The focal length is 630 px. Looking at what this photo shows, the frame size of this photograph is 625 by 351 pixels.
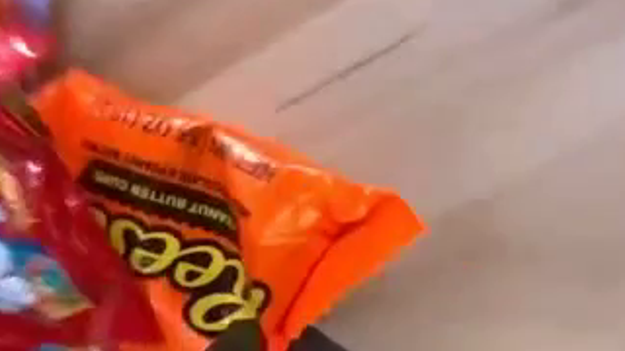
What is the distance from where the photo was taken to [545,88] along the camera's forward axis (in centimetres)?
11.9

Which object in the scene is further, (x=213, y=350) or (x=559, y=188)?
(x=559, y=188)

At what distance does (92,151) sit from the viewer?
11.5 cm

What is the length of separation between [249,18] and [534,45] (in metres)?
0.050

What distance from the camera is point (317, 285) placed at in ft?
0.348

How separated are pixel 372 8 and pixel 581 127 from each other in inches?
1.66

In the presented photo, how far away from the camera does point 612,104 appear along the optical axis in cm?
11.9

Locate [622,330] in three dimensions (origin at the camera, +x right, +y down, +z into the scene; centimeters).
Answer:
(5.7, 2.9, 12.5)

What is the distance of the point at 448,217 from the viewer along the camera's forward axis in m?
0.124

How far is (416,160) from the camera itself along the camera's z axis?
123mm

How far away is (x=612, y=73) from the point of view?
118mm

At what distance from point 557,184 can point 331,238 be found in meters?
0.044

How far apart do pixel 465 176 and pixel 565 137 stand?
0.058ft

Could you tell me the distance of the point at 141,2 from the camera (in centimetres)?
12.3

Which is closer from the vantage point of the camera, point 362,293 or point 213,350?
point 213,350

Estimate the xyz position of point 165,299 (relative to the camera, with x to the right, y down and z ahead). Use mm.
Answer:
(-28, 24, 118)
